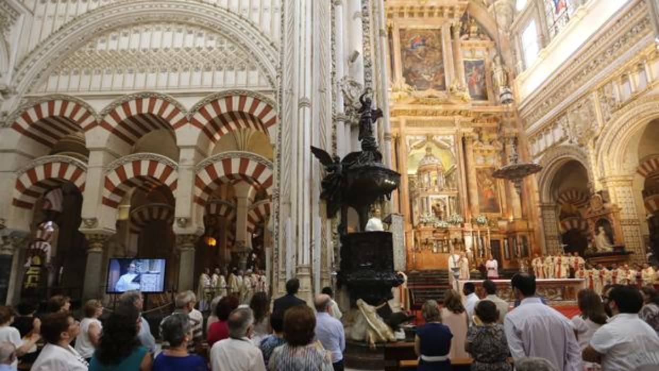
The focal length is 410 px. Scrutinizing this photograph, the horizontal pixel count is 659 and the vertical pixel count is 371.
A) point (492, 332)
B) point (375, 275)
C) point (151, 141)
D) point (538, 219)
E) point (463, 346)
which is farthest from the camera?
point (538, 219)

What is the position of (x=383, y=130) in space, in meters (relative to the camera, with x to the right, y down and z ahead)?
(1.38, -1.41, 10.48)

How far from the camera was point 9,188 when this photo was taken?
396 inches

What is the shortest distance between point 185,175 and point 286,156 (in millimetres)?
3144

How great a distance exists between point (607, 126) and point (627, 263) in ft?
14.6

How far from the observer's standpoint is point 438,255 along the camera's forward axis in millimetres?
17938

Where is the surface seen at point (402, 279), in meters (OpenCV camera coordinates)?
(1.20, 1.54, 6.69)

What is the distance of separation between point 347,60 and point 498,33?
15167mm

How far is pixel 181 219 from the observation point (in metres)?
9.70

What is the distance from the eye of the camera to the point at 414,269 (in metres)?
17.5

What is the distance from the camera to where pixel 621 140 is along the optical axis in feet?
43.1

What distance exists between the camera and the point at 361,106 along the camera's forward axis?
8367 mm

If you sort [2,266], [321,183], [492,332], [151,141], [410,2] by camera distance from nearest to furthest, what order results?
[492,332], [321,183], [2,266], [151,141], [410,2]

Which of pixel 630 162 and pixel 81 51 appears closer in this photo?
pixel 81 51

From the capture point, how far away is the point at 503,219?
18.8 m

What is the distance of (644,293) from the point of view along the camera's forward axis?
351 cm

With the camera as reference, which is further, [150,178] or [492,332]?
[150,178]

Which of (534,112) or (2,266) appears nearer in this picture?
(2,266)

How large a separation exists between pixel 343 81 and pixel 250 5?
4114 millimetres

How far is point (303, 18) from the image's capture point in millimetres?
8570

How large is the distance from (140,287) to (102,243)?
1742 millimetres

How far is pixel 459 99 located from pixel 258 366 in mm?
19613

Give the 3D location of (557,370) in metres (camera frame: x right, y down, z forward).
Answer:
(1.35, 1.10, 2.42)
